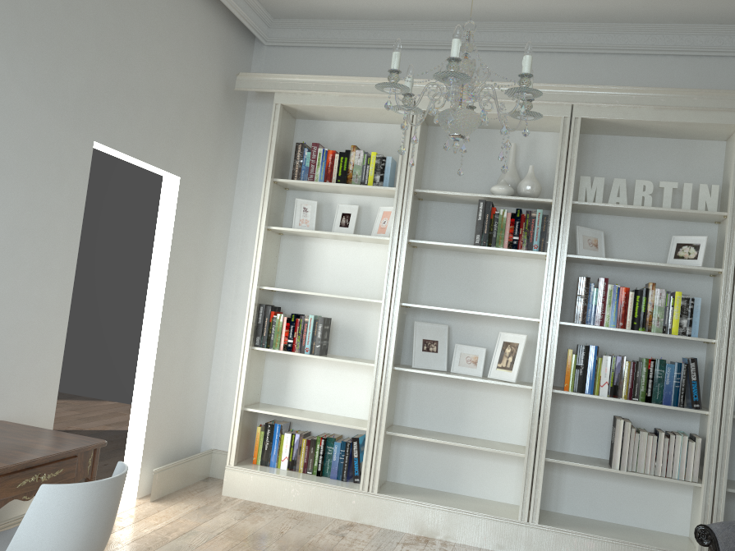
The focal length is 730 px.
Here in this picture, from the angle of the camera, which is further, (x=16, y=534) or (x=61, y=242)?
(x=61, y=242)

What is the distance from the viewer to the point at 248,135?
5334 mm

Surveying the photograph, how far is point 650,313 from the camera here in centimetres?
432

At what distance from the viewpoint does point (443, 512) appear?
442cm

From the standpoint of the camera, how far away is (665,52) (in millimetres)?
4674

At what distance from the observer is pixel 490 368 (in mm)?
4626

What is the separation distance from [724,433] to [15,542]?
3624 millimetres

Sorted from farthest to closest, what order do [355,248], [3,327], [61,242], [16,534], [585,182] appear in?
1. [355,248]
2. [585,182]
3. [61,242]
4. [3,327]
5. [16,534]

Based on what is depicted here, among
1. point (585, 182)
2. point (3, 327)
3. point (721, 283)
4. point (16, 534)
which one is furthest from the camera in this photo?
point (585, 182)

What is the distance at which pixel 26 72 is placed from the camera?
3.15m

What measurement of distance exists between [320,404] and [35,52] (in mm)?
2888

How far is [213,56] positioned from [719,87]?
10.6 feet

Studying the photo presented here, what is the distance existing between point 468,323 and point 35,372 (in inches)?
105

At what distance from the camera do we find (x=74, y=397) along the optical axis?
784cm

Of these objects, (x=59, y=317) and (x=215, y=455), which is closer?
(x=59, y=317)

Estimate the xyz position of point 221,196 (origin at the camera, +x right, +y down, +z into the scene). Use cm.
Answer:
(-103, -56, 511)

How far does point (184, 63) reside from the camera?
4432 mm

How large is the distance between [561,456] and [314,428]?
166cm

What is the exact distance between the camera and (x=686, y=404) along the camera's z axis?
14.8ft

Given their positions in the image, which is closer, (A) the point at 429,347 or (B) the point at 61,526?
(B) the point at 61,526

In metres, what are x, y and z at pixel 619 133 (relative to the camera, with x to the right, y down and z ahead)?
(1.60, -0.91, 4.67)

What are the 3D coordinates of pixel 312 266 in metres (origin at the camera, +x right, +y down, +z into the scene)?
(-0.39, -0.06, 5.14)

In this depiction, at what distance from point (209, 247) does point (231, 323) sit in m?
0.60
